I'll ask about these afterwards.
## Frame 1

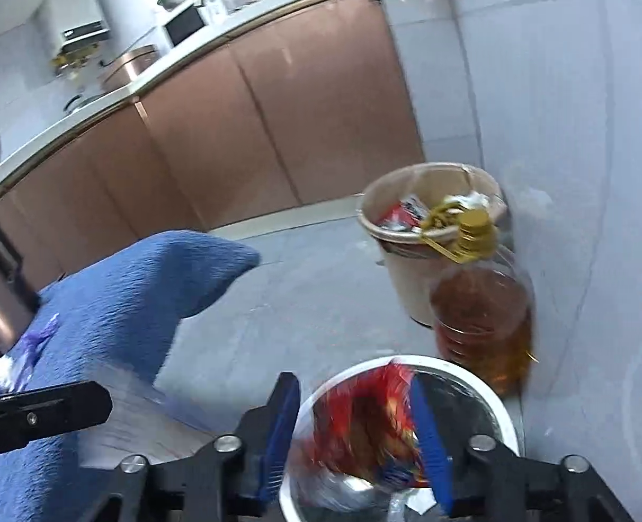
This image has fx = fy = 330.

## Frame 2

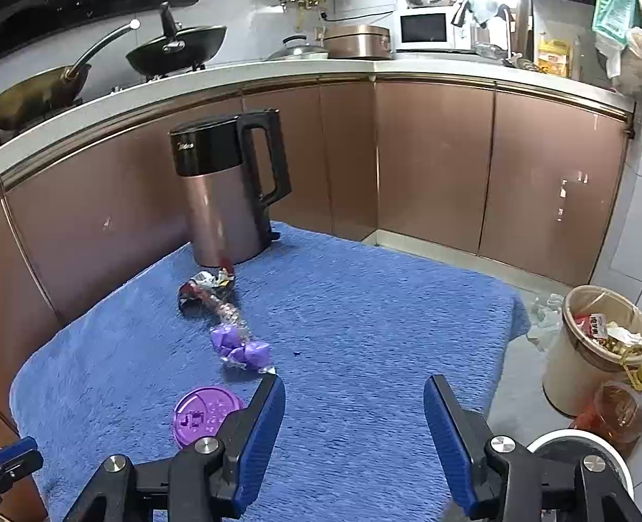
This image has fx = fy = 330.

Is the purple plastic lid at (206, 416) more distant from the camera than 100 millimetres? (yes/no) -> yes
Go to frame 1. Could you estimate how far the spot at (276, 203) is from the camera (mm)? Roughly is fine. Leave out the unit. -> 1174
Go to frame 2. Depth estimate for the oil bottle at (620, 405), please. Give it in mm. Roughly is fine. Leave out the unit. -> 402
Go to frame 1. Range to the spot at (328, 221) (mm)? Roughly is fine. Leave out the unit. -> 1179
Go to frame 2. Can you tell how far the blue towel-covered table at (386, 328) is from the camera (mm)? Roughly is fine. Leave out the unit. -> 368
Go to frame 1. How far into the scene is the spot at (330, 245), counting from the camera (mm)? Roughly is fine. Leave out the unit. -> 1064
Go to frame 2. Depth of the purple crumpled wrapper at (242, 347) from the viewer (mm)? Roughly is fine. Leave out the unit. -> 324
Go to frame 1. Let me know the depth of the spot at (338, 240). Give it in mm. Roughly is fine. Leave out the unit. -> 1065
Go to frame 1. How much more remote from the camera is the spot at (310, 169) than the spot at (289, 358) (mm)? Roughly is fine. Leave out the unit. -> 288
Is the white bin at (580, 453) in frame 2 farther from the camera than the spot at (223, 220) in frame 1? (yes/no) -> no
